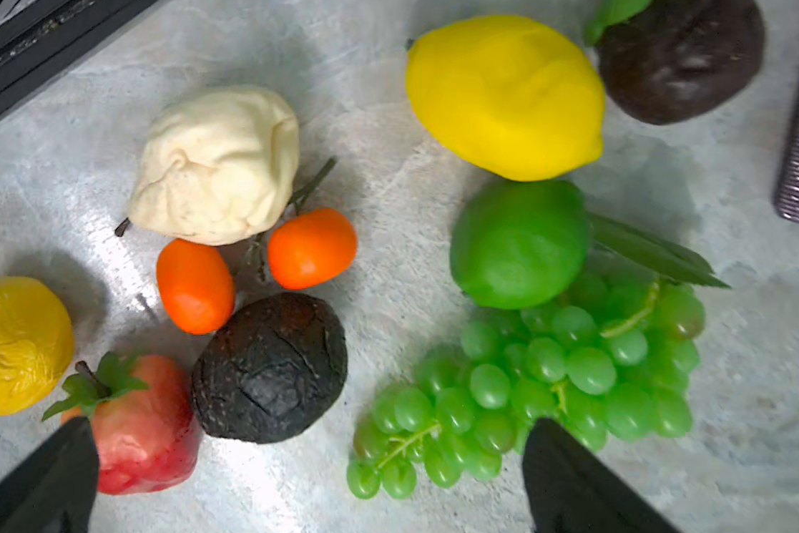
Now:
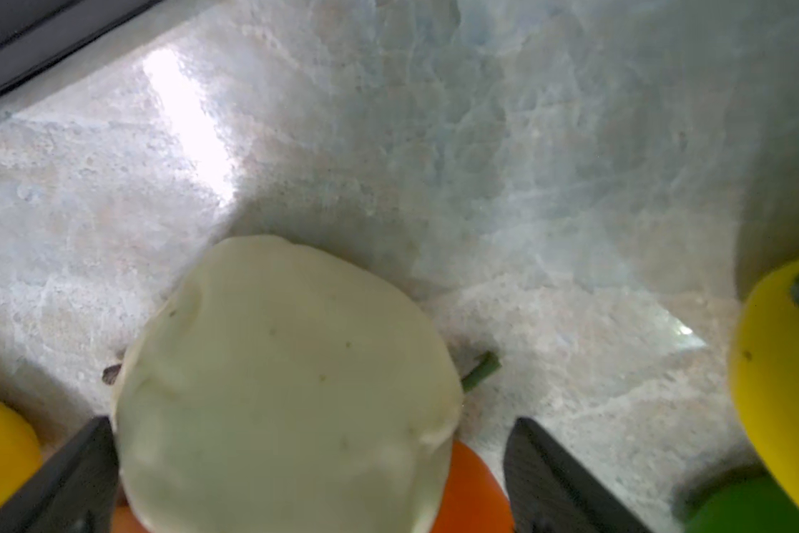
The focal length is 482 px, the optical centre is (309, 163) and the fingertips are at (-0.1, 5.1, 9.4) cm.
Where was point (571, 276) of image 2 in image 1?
[353, 103]
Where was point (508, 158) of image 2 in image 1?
[309, 48]
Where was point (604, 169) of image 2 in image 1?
[349, 45]
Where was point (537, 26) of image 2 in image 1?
out of view
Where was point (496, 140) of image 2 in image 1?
[302, 40]
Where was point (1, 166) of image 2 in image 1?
[59, 104]
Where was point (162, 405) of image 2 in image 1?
[168, 128]
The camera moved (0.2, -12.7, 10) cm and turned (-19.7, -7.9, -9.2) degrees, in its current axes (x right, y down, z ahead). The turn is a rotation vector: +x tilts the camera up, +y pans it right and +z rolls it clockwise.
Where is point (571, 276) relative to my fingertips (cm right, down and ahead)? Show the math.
Match in image 1: (353, 103)
Lens distortion: small
Without the rotation = (353, 103) rotated by (19.7, 7.9, 9.2) degrees = (455, -69)
Parallax in y = -69 − 276 = -345 px
Pixels from centre = -69 − 163 = -232 px
Depth = (focal length × move down − pixels from centre × move ahead) / parallax = (482 × (-12.7) − (-232) × 10) / (-345) = (-6121.4 − (-2320)) / (-345) = -3801.4 / (-345) = 11.0 cm
Right of the camera ≈ 6.0 cm
Down from the camera ≈ 2.4 cm
Offset = (right, down, depth) − fingertips = (6.0, 2.4, 11.0) − (-0.1, 5.1, 9.4) = (6.1, -2.7, 1.6) cm
Would the fingertips close on that exact spot? no
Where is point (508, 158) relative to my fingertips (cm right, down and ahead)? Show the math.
Match in image 1: (309, 48)
Lens distortion: small
Without the rotation = (309, 48) rotated by (19.7, 7.9, 9.2) degrees = (419, -146)
Parallax in y = -146 − 158 = -304 px
Pixels from centre = -146 − 163 = -309 px
Depth = (focal length × move down − pixels from centre × move ahead) / parallax = (482 × (-12.7) − (-309) × 10) / (-304) = (-6121.4 − (-3090)) / (-304) = -3031.4 / (-304) = 10.0 cm
Right of the camera = (x − centre x) × depth / focal length = (508 − 309) × 10.0 / 482 = 4.1 cm
Down from the camera = (y − centre y) × depth / focal length = (158 − 163) × 10.0 / 482 = -0.1 cm
Offset = (right, down, depth) − fingertips = (4.1, -0.1, 10.0) − (-0.1, 5.1, 9.4) = (4.2, -5.2, 0.6) cm
Would the fingertips close on that exact spot? no
